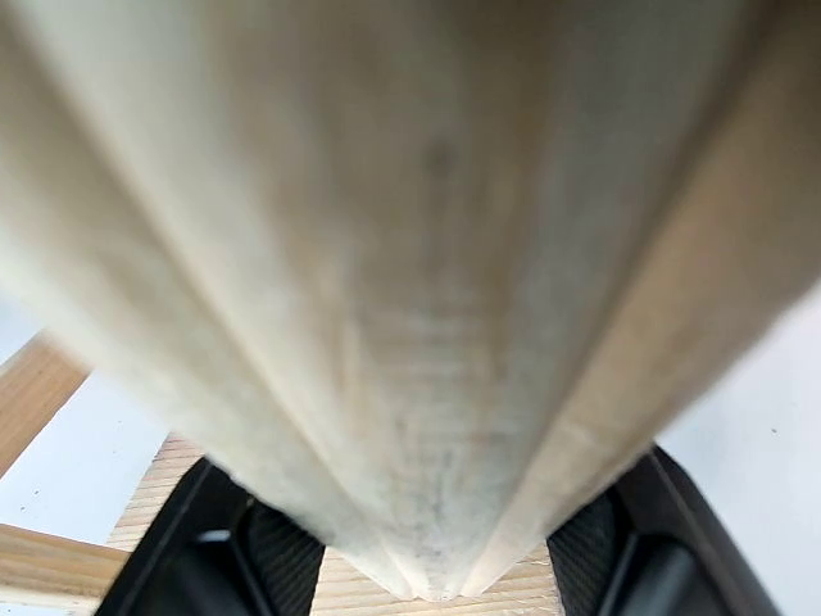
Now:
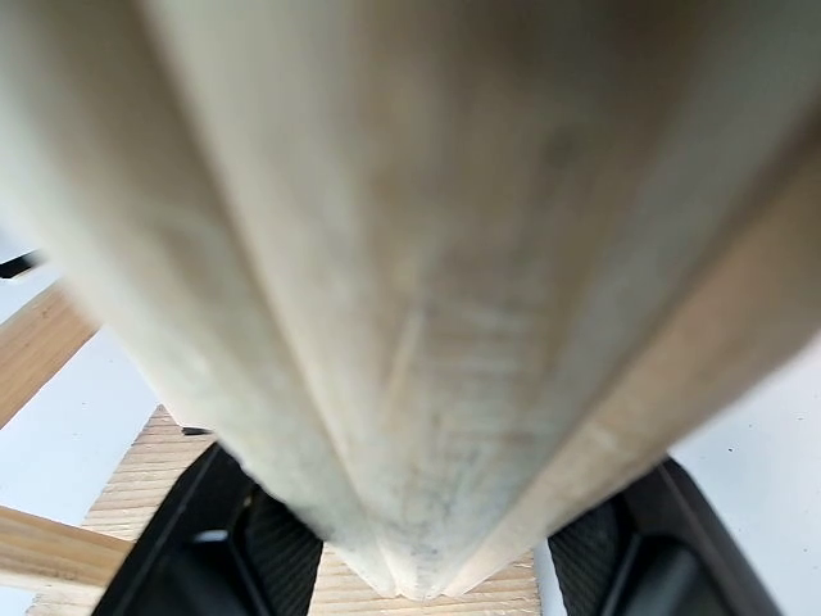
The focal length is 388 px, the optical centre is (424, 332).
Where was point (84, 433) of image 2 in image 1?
[137, 466]
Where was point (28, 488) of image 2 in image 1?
[89, 524]
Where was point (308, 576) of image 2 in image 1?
on the gripper
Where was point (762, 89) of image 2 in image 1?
out of view
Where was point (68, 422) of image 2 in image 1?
[121, 457]
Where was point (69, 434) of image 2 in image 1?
[124, 468]
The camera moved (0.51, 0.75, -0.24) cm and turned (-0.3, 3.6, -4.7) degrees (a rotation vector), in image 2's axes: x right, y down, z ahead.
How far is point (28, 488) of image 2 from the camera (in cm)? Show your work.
Same point in image 1: (89, 524)
Lens distortion: small
With the camera's turn undone = (89, 524) rotated by (0.3, -3.6, 4.7) degrees = (29, 502)
Parallax in y = 502 - 488 = 14 px
Pixels from centre = 502 - 332 = 170 px
Depth = (focal length × move down - pixels from centre × move ahead) / parallax = (388 × 0.75 - 170 × (-0.24)) / 14 = (291 - (-40.8)) / 14 = 331.8 / 14 = 23.7 cm
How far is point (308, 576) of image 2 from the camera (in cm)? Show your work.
Same point in image 1: it moves with the camera, so can't triangulate
Depth ≈ 7.1 cm
